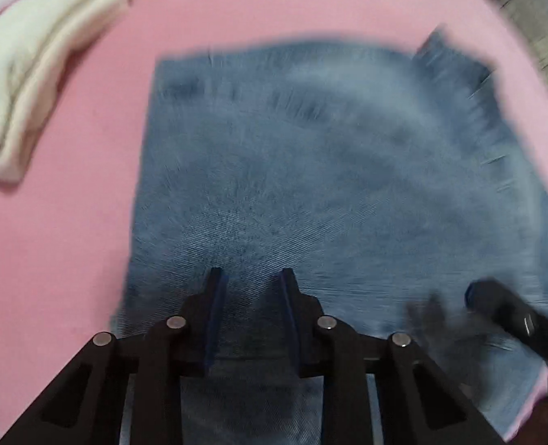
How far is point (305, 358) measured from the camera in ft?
0.23

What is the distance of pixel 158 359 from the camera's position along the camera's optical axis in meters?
0.06

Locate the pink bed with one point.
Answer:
(55, 234)

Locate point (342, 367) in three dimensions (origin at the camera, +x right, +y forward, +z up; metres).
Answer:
(0.020, 0.062, -0.042)

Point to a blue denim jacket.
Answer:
[319,161]

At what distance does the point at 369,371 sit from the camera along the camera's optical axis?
0.07 metres

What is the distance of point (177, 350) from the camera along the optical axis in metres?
0.07

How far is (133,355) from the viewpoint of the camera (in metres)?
0.07

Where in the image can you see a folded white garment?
[15,96]

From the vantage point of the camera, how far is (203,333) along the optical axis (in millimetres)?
75

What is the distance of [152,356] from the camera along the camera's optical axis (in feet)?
0.20

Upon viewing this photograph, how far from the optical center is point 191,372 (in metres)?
0.06

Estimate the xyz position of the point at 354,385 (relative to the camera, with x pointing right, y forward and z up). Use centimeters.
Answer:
(2.3, 5.6, -4.4)
